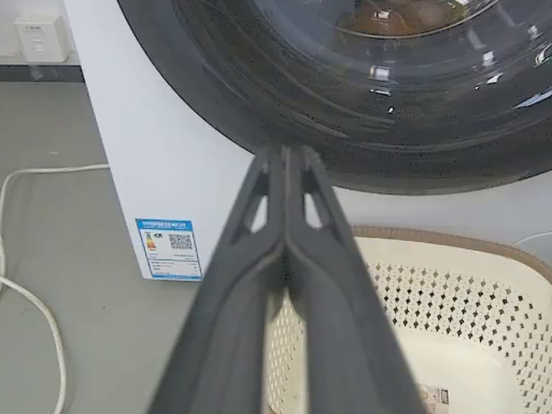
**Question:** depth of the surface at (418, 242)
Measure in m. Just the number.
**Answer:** 0.597

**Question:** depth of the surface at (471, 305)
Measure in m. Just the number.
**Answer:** 0.627

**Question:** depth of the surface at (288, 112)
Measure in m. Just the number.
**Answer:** 0.482

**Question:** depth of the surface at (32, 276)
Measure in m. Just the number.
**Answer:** 0.787

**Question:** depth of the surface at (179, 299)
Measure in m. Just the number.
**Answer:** 0.741

